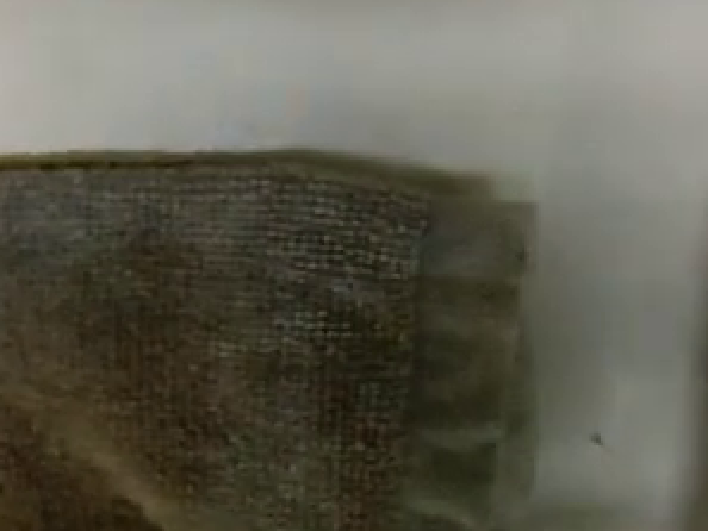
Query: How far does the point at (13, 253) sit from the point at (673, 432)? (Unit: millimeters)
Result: Estimated: 124 mm.
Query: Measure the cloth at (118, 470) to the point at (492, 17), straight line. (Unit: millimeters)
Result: Roughly 100 mm.
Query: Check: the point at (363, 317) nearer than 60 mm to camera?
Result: No.
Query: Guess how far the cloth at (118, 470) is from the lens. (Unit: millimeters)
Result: It's about 144 mm away.
